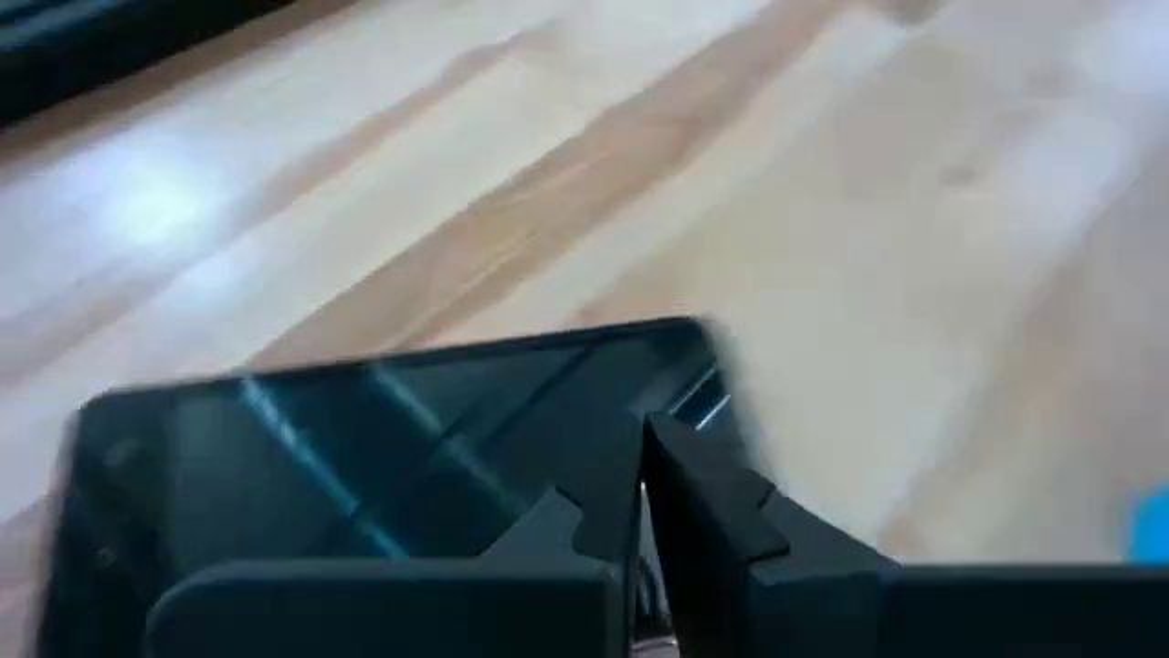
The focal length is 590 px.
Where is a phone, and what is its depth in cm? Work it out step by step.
Position in the image: (379, 457)
Endpoints: (51, 545), (715, 349)
Span in pixels = √((715 - 51)² + (545 - 349)²) = 692 px
Actual span ≈ 16.8 cm
Depth = focal length × actual span / span in pixels = 590 × 16.8 / 692 = 14.3 cm
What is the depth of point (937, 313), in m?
0.195
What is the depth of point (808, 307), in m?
0.189
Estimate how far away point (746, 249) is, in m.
0.198
